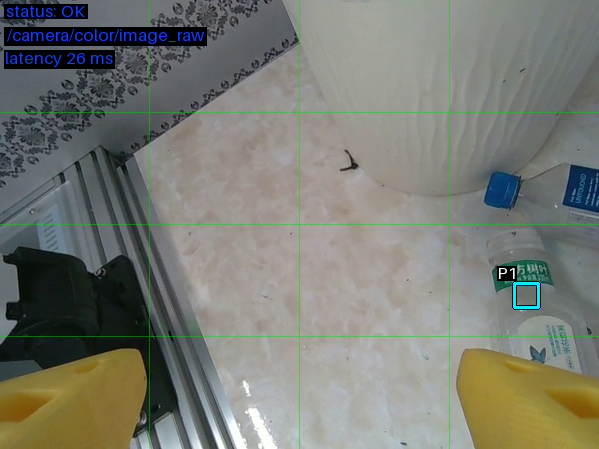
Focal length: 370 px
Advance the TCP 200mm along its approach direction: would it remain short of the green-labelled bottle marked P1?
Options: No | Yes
No
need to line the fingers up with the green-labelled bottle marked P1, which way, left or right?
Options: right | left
right
